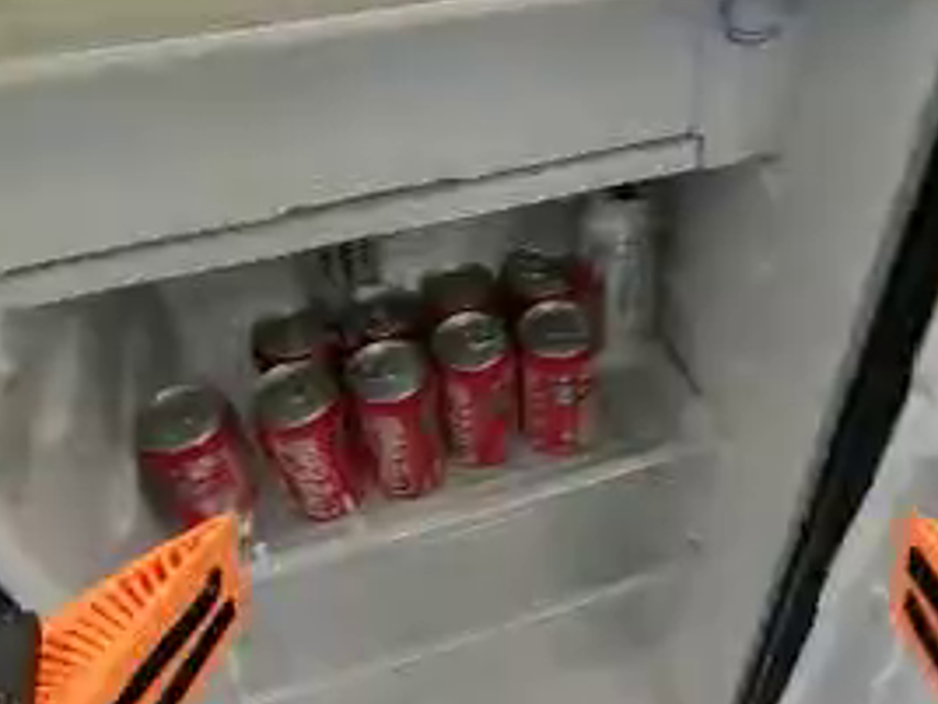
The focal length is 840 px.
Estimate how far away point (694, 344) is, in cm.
63.0
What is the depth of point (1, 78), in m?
0.223
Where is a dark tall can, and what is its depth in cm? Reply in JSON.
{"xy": [474, 355], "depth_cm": 53.9}
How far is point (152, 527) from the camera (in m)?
0.521
